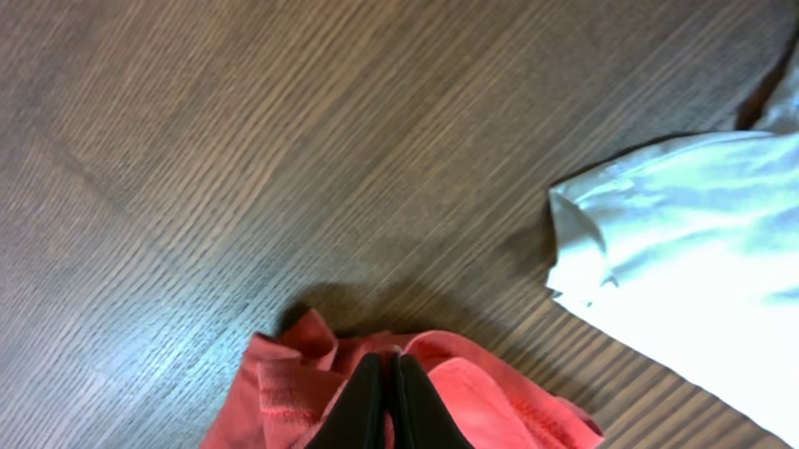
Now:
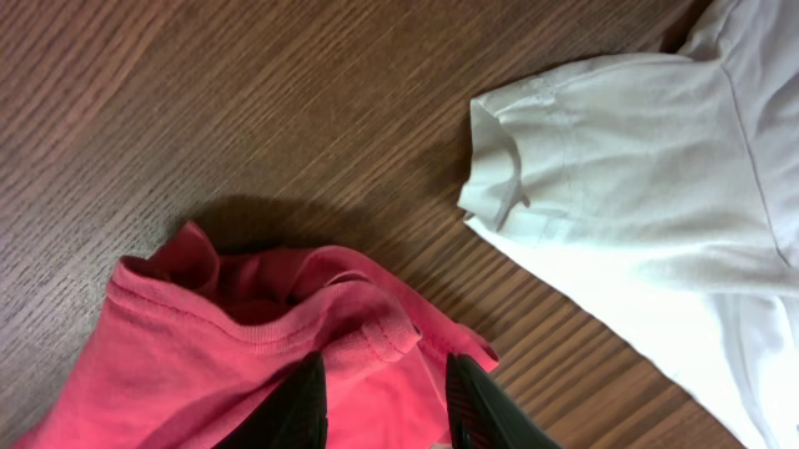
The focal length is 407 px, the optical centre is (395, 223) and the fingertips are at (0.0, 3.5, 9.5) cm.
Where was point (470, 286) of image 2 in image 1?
[565, 359]
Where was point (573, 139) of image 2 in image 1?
[655, 218]
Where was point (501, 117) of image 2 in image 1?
[581, 204]
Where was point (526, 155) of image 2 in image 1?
[609, 237]
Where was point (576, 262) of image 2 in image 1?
[672, 331]
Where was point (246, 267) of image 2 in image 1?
[357, 351]
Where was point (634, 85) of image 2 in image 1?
[713, 161]
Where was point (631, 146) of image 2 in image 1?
[718, 219]
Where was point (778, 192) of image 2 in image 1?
out of view
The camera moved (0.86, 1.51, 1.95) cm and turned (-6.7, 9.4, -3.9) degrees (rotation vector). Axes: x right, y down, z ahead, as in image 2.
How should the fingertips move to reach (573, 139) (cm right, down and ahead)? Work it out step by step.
Match in image 1: (655, 218)
Lens distortion: small
Without the rotation = (655, 218) rotated by (6.7, -9.4, 3.9) degrees = (572, 187)
Shift in y = 187 - 139 = 48 px
Pixels from centre = 187 - 223 = -36 px
Depth = (focal length · move down - pixels from centre · move ahead) / shift = (407 · 1.51 - (-36) · 1.95) / 48 = (614.57 - (-70.2)) / 48 = 684.77 / 48 = 14.3 cm
Right of the camera = (x - centre x) · depth / focal length = (573 - 395) · 14.3 / 407 = 6.3 cm
Down from the camera = (y - centre y) · depth / focal length = (139 - 223) · 14.3 / 407 = -3.0 cm
Offset = (right, down, depth) - fingertips = (6.3, -3.0, 14.3) - (0.0, 3.5, 9.5) = (6.3, -6.5, 4.8) cm
Between the fingers? no
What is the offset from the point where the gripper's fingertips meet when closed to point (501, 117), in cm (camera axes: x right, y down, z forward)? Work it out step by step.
Match in image 1: (581, 204)
Lens distortion: small
Without the rotation = (581, 204) rotated by (6.7, -9.4, 3.9) degrees = (509, 168)
Shift in y = 168 - 117 = 51 px
Pixels from centre = 168 - 223 = -55 px
Depth = (focal length · move down - pixels from centre · move ahead) / shift = (407 · 1.51 - (-55) · 1.95) / 51 = (614.57 - (-107.25)) / 51 = 721.82 / 51 = 14.2 cm
Right of the camera = (x - centre x) · depth / focal length = (501 - 395) · 14.2 / 407 = 3.7 cm
Down from the camera = (y - centre y) · depth / focal length = (117 - 223) · 14.2 / 407 = -3.7 cm
Offset = (right, down, depth) - fingertips = (3.7, -3.7, 14.2) - (0.0, 3.5, 9.5) = (3.7, -7.2, 4.7) cm
Between the fingers? no
